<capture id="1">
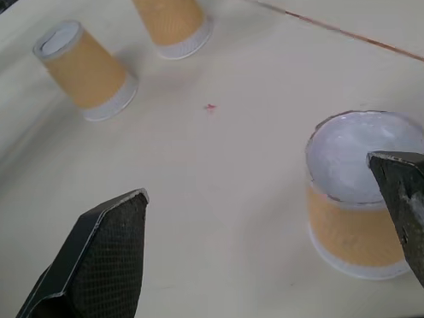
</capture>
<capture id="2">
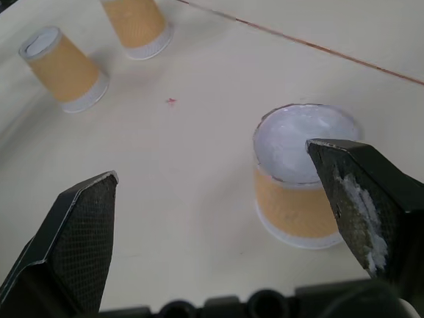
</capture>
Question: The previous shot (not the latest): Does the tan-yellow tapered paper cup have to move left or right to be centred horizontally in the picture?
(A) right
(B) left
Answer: A

